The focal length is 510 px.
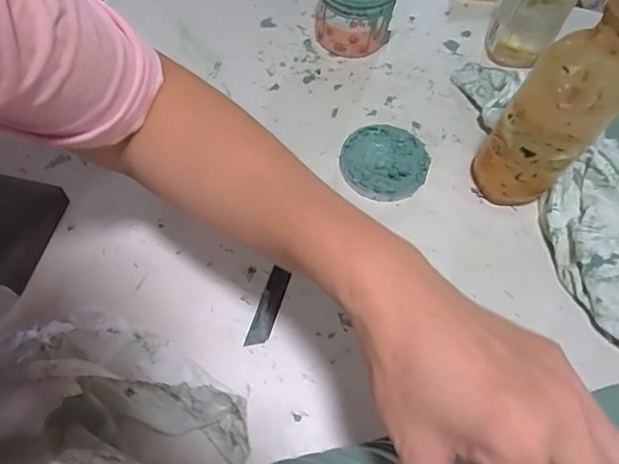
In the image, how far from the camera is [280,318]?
0.429 metres

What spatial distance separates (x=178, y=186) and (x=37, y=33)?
109 millimetres

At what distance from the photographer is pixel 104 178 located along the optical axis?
1.582 ft

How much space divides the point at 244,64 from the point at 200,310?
293 mm

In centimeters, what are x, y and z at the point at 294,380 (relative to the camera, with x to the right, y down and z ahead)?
(-1.2, 11.8, 40.2)

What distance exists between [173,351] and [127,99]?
204 millimetres

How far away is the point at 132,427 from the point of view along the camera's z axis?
0.366 metres

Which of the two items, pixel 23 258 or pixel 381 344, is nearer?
pixel 381 344

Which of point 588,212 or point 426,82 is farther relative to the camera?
point 426,82

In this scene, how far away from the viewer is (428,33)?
0.617 metres

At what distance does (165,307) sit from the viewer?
1.389 feet

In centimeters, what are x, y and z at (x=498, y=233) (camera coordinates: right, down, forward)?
(17.3, 0.1, 48.1)

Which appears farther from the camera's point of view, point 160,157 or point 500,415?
point 160,157

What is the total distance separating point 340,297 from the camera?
9.55 inches

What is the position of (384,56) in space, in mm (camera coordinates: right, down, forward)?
(85, -201, 589)

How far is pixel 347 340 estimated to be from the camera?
0.419 metres

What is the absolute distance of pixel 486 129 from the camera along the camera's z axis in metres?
0.529

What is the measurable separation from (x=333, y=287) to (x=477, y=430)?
0.085 m

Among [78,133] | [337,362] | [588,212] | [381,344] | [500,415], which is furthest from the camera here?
[588,212]

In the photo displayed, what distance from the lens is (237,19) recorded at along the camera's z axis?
607mm

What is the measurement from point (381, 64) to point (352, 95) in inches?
2.51

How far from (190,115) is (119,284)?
0.199 meters

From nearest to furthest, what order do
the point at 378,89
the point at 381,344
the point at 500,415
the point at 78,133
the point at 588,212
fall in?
1. the point at 500,415
2. the point at 381,344
3. the point at 78,133
4. the point at 588,212
5. the point at 378,89
